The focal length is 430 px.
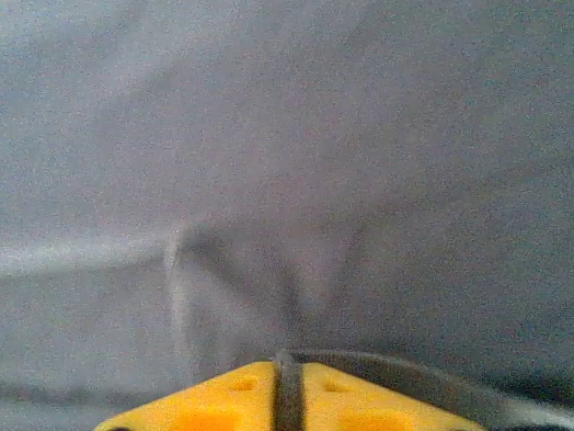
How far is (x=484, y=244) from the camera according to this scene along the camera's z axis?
115 mm

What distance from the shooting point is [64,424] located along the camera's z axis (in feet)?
0.612

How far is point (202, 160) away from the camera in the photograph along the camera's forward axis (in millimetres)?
142

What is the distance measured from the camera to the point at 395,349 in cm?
12.7

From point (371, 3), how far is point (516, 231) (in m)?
0.071

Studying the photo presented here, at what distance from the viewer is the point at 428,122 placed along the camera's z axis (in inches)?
4.55

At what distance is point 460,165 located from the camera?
114 mm

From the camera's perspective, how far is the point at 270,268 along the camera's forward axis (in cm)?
13.9

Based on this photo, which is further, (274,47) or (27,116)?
(27,116)

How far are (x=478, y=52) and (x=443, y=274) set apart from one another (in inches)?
2.31

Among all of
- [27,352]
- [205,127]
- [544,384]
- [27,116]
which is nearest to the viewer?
[544,384]

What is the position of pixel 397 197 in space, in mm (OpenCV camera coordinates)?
(31, -5, 121)

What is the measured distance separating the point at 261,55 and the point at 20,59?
0.103m

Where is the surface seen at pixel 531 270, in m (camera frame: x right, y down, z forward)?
(0.064, 0.014, 0.111)

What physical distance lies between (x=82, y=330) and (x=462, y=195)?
0.154 meters

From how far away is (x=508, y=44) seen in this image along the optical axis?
10.6 cm

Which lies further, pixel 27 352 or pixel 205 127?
pixel 27 352

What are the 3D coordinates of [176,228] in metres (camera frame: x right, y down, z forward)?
(-0.038, 0.005, 0.150)

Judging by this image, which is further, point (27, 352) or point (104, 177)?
point (27, 352)

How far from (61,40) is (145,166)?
57 millimetres

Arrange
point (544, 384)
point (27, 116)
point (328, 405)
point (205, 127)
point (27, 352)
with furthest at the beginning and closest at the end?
point (27, 352)
point (27, 116)
point (205, 127)
point (544, 384)
point (328, 405)

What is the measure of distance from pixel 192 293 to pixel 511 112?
113mm

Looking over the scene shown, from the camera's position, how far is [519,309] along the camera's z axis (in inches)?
4.47
